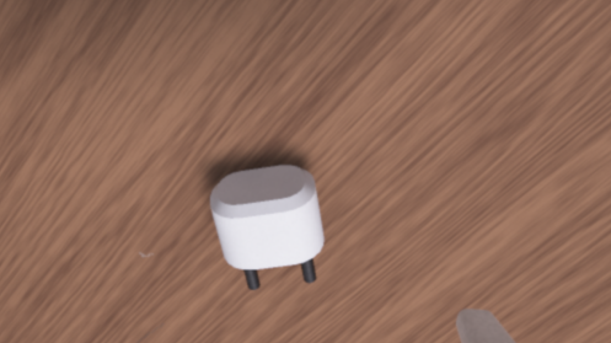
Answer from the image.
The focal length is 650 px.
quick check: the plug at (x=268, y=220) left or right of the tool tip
Compared with the jaws, the plug at (x=268, y=220) is off to the right.
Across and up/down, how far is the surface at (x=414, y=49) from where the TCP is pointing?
To aim the arm at the surface at (x=414, y=49), jog it 5.2 centimetres right and 1.0 centimetres up.
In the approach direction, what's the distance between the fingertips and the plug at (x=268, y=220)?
For the fingertips to be even with the plug at (x=268, y=220), the arm must advance 6.7 centimetres.
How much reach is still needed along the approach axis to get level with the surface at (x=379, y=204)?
Along where the gripper points, the separation between its tips and the surface at (x=379, y=204) is 9.0 centimetres.
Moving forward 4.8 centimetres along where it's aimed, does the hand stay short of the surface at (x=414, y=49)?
yes
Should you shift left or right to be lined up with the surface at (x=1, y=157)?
To line up with the surface at (x=1, y=157), the gripper must shift left.
